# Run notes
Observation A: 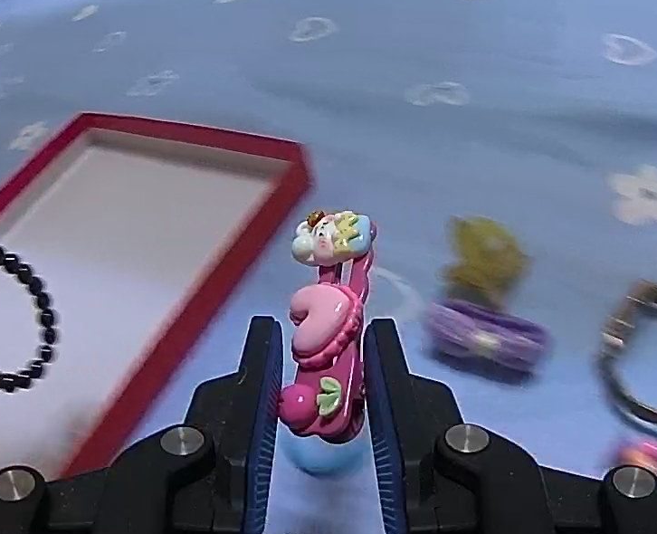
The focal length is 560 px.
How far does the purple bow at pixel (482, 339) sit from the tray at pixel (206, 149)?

The distance of the tray at pixel (206, 149) from the purple bow at pixel (482, 339) is about 0.219 m.

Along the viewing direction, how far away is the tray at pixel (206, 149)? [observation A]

The tray at pixel (206, 149) is at a depth of 0.345 m.

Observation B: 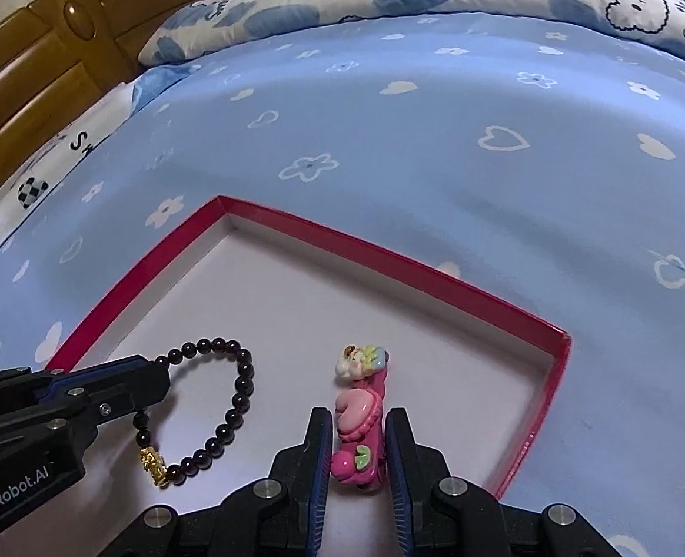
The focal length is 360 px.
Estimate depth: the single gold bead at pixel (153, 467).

By my estimate, the single gold bead at pixel (153, 467) is 0.127 m from the camera.

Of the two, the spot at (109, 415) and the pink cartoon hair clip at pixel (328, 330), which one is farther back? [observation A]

For the spot at (109, 415) versus the pink cartoon hair clip at pixel (328, 330), the deeper object is the spot at (109, 415).

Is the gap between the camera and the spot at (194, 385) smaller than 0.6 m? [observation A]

Yes

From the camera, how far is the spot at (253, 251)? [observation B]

Seen from the camera, the spot at (253, 251) lies at a depth of 0.214 m.

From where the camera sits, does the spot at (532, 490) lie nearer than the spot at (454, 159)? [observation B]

Yes

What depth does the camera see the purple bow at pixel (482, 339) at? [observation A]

The distance between the lens and the purple bow at pixel (482, 339) is 0.210 m.

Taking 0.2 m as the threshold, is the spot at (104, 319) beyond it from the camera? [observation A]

Yes

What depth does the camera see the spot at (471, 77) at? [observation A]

The depth of the spot at (471, 77) is 0.339 m.

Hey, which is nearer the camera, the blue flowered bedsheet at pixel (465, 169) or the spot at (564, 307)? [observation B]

Between the blue flowered bedsheet at pixel (465, 169) and the spot at (564, 307), the one that comes first in depth is the spot at (564, 307).

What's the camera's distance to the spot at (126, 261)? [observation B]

The scene depth at the spot at (126, 261) is 0.258 m.

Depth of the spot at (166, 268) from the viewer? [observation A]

From where the picture was taken, the spot at (166, 268) is about 0.302 m away.

